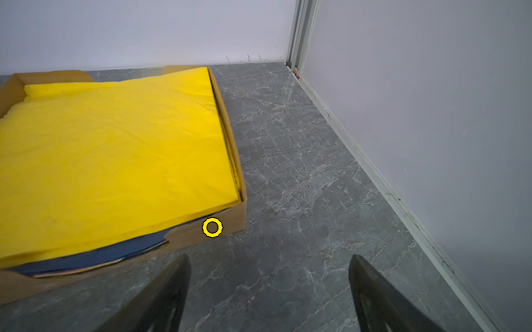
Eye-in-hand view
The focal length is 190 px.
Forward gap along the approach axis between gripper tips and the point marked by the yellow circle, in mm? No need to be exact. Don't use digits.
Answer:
fifty-three millimetres
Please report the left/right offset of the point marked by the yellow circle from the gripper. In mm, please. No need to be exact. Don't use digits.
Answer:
forty-five millimetres to the left
